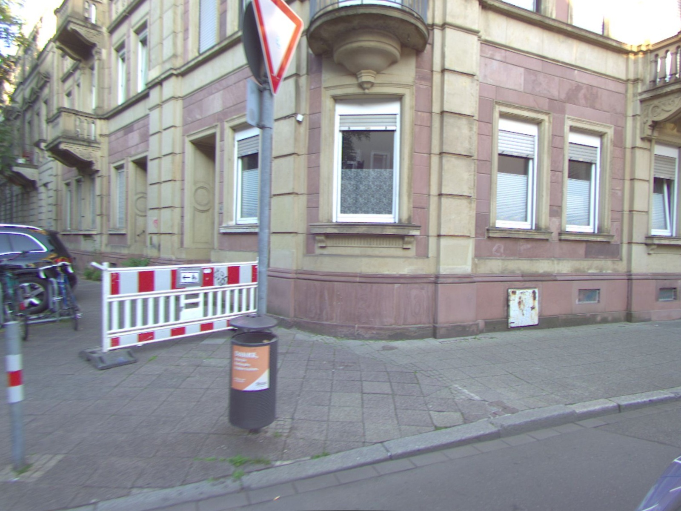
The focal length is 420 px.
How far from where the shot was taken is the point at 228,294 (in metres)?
8.27

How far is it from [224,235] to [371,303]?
3.79m

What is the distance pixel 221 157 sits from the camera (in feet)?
28.2

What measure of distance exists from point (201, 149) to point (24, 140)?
20.5 metres

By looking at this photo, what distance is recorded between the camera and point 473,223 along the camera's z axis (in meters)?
6.58

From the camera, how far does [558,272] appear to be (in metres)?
7.42

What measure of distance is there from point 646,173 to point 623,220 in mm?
1001

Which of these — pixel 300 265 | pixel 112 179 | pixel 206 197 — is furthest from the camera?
pixel 112 179

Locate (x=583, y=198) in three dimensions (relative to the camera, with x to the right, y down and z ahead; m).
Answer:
(4.72, -1.07, 8.12)

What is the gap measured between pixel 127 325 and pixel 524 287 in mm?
6450

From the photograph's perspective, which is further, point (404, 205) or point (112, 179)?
point (112, 179)

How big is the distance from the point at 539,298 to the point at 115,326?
687 centimetres

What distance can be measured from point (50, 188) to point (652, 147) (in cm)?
2187

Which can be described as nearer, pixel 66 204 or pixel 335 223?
pixel 335 223

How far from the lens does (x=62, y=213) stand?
17.9 m

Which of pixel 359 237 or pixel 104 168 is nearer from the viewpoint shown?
pixel 359 237

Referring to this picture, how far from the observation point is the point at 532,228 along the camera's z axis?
716 centimetres

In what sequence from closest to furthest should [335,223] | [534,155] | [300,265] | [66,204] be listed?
[335,223], [300,265], [534,155], [66,204]

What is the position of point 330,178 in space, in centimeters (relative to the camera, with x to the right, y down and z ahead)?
(-14, -114, 649)

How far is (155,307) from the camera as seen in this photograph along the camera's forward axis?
8.21 meters

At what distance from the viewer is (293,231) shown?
6787mm

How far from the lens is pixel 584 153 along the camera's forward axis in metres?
7.90

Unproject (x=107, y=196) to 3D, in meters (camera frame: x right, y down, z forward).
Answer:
(-7.47, -1.82, 13.71)
